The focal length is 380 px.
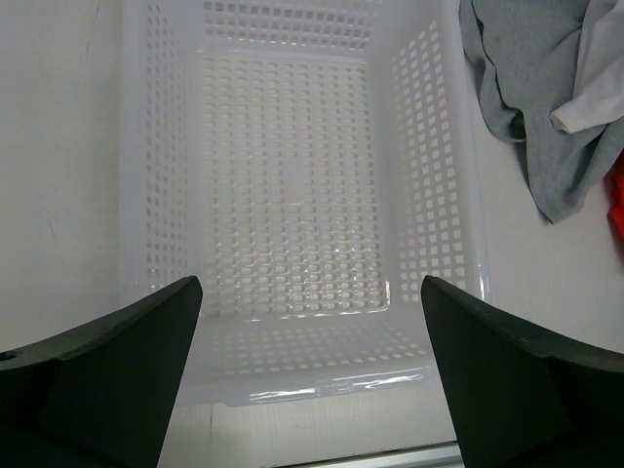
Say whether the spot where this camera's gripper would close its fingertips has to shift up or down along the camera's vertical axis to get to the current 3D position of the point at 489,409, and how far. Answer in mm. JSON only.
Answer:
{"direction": "down", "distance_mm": 25}

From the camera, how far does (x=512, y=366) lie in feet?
0.271

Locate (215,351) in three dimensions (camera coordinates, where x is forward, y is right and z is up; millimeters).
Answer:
(296, -76, -86)

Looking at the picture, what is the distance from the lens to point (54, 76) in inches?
13.66

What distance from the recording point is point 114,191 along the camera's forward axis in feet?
1.134

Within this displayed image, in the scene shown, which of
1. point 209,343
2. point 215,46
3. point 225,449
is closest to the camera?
point 209,343

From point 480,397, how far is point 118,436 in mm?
90

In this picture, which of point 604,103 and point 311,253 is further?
point 604,103

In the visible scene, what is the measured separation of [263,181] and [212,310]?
5.14 inches

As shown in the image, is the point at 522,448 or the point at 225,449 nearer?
the point at 522,448

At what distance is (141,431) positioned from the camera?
0.331 feet

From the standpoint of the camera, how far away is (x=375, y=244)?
0.389 meters

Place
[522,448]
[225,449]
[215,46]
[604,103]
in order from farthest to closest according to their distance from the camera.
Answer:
[604,103]
[215,46]
[225,449]
[522,448]

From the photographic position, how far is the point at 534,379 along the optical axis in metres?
0.074

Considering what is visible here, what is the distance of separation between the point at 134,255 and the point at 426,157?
10.05 inches

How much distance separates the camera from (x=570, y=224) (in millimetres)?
450

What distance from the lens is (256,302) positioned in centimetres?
35.5

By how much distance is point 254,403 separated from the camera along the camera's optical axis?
0.249 meters

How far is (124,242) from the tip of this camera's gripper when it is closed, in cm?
15.5

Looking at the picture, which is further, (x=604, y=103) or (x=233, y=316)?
(x=604, y=103)

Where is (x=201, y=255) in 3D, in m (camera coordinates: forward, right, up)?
(0.349, -0.103, -0.015)

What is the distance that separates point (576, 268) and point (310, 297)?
321 millimetres

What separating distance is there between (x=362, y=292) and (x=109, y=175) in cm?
26.2

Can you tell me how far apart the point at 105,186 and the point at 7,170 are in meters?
0.080

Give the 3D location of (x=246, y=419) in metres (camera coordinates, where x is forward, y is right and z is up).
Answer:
(0.345, -0.062, -0.163)

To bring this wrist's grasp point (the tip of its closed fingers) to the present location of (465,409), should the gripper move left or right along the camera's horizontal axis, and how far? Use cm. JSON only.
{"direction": "right", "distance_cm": 4.5}

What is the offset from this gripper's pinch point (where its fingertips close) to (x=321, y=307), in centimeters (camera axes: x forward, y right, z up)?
(21.7, 0.8, -4.7)
